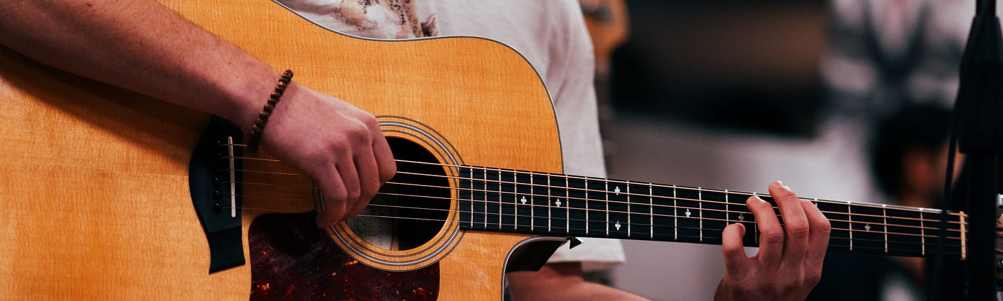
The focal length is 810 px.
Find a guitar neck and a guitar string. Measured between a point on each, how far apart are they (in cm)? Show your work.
Guitar neck: pixel (683, 215), depth ~ 78.8 cm
Guitar string: pixel (649, 195), depth ~ 77.2 cm
Offset across the image ~ 4.1 cm
Depth offset = 78.8 - 77.2 = 1.6 cm
Total distance = sqrt(offset across the image**2 + depth offset**2) = sqrt(4.1**2 + 1.6**2) = 4.4 cm
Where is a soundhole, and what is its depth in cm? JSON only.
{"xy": [406, 202], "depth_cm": 74.2}
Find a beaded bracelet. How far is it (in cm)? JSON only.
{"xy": [268, 110], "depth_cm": 62.7}
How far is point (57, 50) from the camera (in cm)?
59.2
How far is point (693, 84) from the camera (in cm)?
117.7
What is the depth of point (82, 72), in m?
0.604
